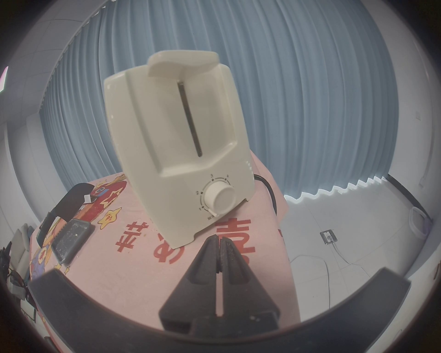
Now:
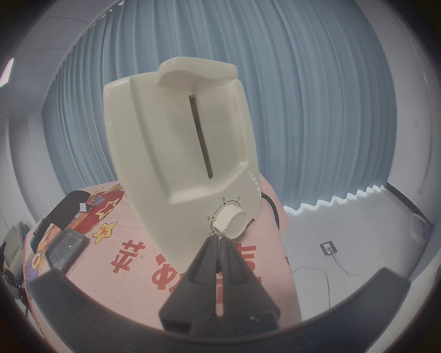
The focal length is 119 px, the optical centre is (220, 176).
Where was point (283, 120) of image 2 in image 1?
[282, 108]
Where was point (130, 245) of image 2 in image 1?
[134, 226]
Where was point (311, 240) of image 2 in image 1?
[311, 228]
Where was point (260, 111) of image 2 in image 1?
[259, 99]
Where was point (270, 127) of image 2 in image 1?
[270, 116]
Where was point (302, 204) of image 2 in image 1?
[303, 193]
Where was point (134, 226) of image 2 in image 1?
[138, 209]
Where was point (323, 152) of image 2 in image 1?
[323, 141]
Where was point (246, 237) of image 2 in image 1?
[241, 213]
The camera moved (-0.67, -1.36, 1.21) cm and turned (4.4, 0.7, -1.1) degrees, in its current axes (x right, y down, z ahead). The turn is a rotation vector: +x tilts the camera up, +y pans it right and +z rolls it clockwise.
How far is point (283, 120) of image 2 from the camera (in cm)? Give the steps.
Match in image 1: (282, 108)
Lens distortion: too large to triangulate
Estimated depth ≈ 72.0 cm
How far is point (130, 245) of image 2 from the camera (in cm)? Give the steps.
Match in image 1: (134, 226)
Lens distortion: too large to triangulate
Estimated depth ≈ 13.1 cm
